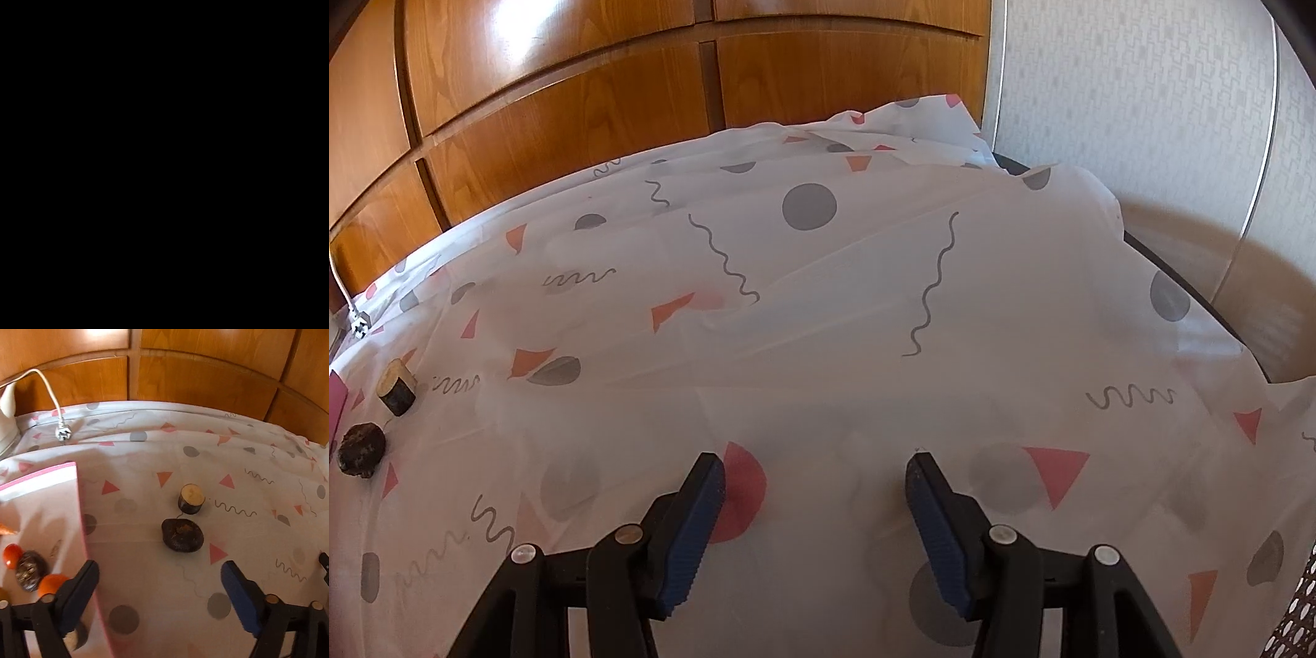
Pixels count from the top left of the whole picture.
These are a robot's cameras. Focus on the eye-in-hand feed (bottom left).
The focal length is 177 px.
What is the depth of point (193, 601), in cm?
16.9
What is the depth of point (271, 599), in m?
0.067
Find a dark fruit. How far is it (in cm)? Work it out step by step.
Pixel: (182, 535)
Edges: (162, 535), (203, 535)
Span in pixels = 203 - 162 = 41 px
Real span ≈ 4.5 cm
Depth = focal length * real span / span in pixels = 177 * 4.5 / 41 = 19.4 cm
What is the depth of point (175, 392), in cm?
34.5
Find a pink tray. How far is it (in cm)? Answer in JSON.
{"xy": [81, 514], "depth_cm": 17.9}
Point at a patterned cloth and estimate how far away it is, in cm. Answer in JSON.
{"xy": [248, 451], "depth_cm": 31.8}
